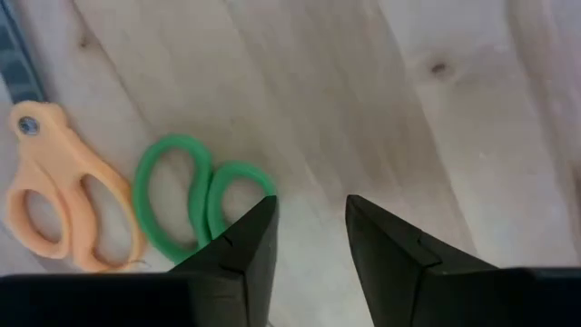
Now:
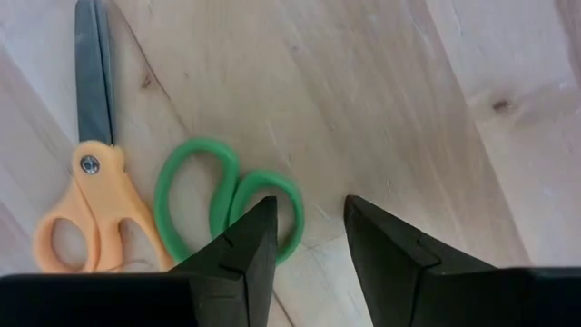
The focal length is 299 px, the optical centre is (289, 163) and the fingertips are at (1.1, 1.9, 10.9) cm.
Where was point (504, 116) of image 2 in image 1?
[442, 80]
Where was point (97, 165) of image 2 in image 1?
[37, 126]
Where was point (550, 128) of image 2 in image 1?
[486, 91]
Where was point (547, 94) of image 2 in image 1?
[484, 58]
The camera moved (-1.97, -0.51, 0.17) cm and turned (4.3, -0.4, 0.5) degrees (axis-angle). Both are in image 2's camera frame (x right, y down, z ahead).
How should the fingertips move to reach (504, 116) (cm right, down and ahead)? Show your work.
Match in image 1: (442, 80)
Lens distortion: small
Corrected for the turn = (442, 80) rotated by (-4.3, 0.4, -0.5) degrees = (441, 102)
Parallax in x = 441 - 504 = -63 px
Pixels from centre = 441 - 289 = 152 px
Depth = (focal length * move right - pixels from centre * move ahead) / parallax = (299 * (-1.97) - 152 * 0.17) / (-63) = (-589.03 - 25.84) / (-63) = -614.87 / (-63) = 9.8 cm
Right of the camera = (x - centre x) * depth / focal length = (504 - 289) * 9.8 / 299 = 7.0 cm
Down from the camera = (y - centre y) * depth / focal length = (116 - 163) * 9.8 / 299 = -1.5 cm
From the fingertips = (right, down, depth) - fingertips = (7.0, -1.5, 9.8) - (1.1, 1.9, 10.9) = (5.9, -3.4, -1.1) cm
Between the fingers? no
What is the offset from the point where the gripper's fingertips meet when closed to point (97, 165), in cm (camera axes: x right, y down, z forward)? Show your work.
Match in image 1: (37, 126)
Lens distortion: small
Corrected for the turn = (37, 126) rotated by (-4.3, 0.4, -0.5) degrees = (42, 151)
Parallax in x = 42 - 97 = -55 px
Pixels from centre = 42 - 289 = -247 px
Depth = (focal length * move right - pixels from centre * move ahead) / parallax = (299 * (-1.97) - (-247) * 0.17) / (-55) = (-589.03 - (-41.99)) / (-55) = -547.04 / (-55) = 9.9 cm
Right of the camera = (x - centre x) * depth / focal length = (97 - 289) * 9.9 / 299 = -6.4 cm
Down from the camera = (y - centre y) * depth / focal length = (165 - 163) * 9.9 / 299 = 0.1 cm
From the fingertips = (right, down, depth) - fingertips = (-6.4, 0.1, 9.9) - (1.1, 1.9, 10.9) = (-7.5, -1.8, -1.0) cm
Between the fingers? no
